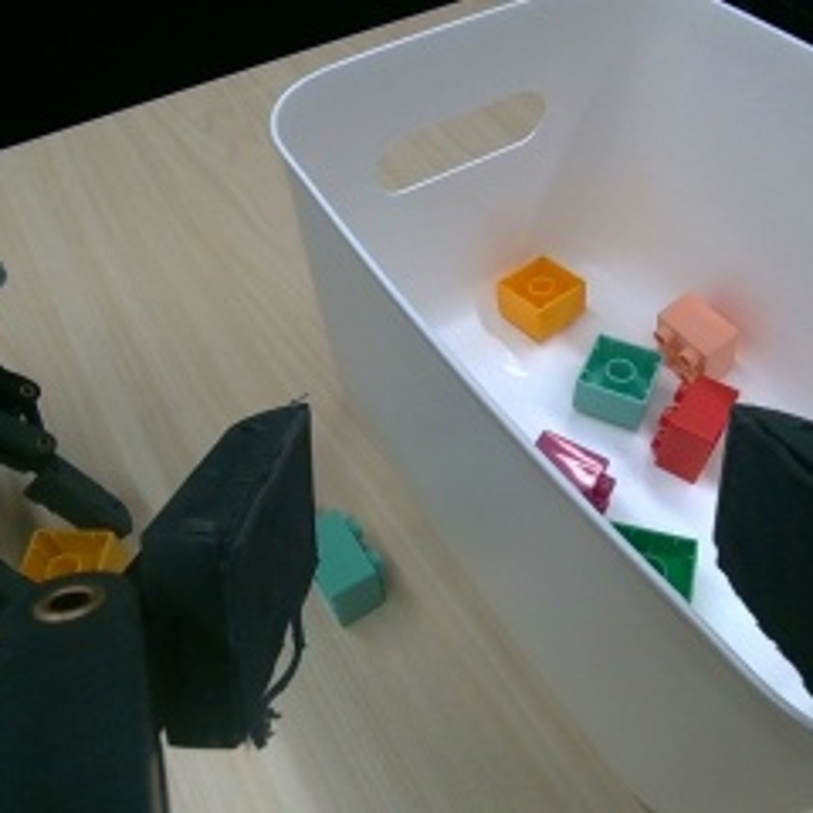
* **the orange brick est. width:** 40 millimetres
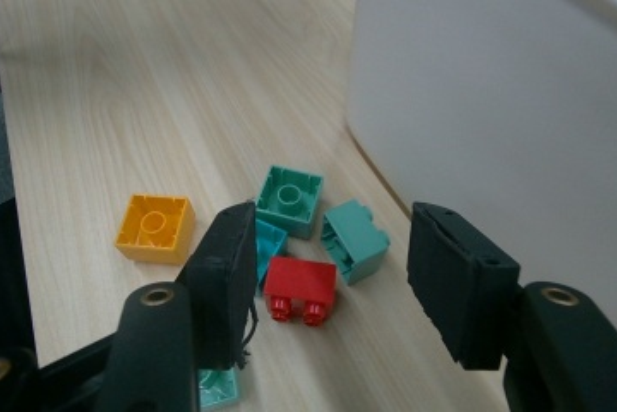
* **the red block est. width:** 31 millimetres
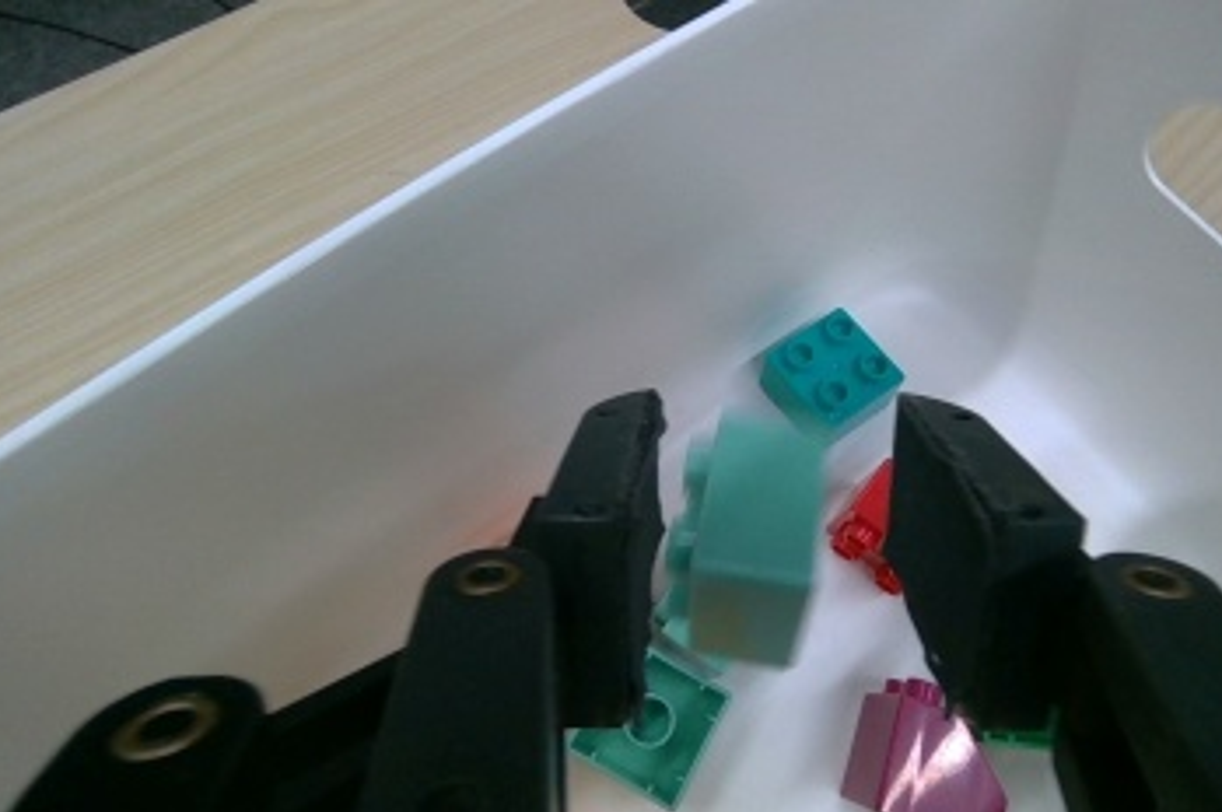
* **the teal brick est. width:** 35 millimetres
